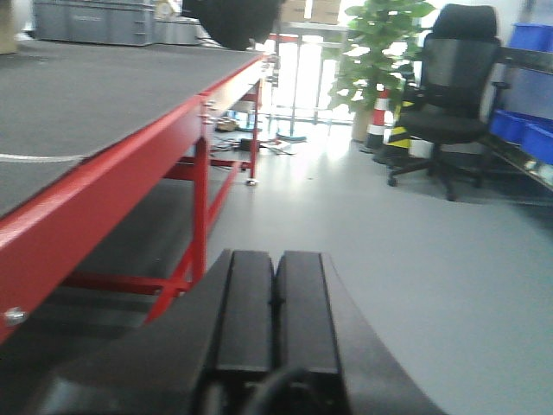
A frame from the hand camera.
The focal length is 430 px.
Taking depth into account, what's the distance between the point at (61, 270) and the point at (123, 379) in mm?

436 millimetres

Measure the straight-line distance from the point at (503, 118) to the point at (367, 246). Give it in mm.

1421 millimetres

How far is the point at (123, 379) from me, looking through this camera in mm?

66 millimetres

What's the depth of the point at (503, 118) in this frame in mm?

2728 millimetres

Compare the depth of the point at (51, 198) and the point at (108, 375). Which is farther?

the point at (51, 198)

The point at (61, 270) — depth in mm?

452 millimetres

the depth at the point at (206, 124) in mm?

1139 millimetres

